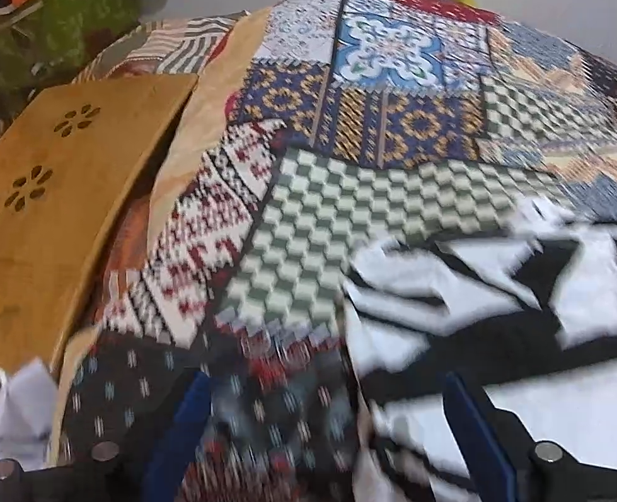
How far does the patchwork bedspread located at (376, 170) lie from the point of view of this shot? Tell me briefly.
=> The patchwork bedspread located at (376, 170) sits about 37.2 centimetres away.
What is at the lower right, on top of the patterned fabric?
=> It is a crumpled white cloth with black markings, possibly a garment.
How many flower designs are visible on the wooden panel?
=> Two flower designs are visible on the wooden panel.
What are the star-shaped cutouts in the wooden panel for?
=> The visible cutouts in the wooden panel are flower-shaped, not star-shaped.
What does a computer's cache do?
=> A cache keeps frequently used data close at hand so it can be accessed faster.
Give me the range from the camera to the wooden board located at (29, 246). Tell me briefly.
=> 35.1 centimetres.
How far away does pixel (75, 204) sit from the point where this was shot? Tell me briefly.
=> I'd say 38.3 centimetres.
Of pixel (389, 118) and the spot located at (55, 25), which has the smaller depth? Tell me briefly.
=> That's pixel (389, 118).
